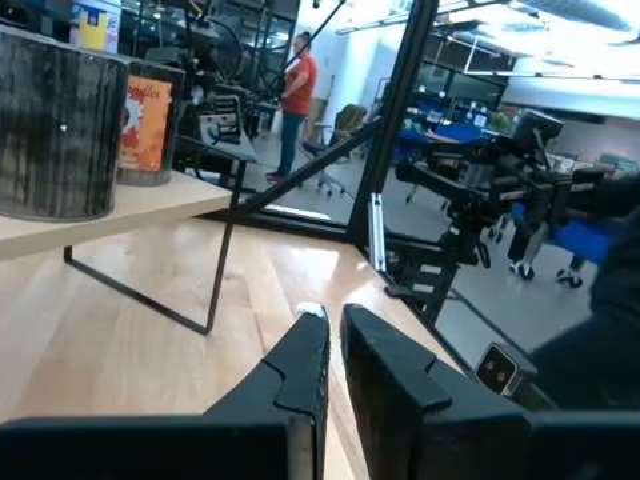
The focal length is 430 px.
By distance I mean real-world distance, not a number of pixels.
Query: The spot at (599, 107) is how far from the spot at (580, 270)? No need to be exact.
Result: approximately 147 cm
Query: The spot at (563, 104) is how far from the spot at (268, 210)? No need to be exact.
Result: approximately 424 cm
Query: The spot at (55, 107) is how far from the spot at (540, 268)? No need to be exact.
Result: approximately 457 cm
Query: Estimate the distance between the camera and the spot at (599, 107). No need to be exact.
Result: approximately 401 cm
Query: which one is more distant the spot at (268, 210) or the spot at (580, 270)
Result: the spot at (580, 270)
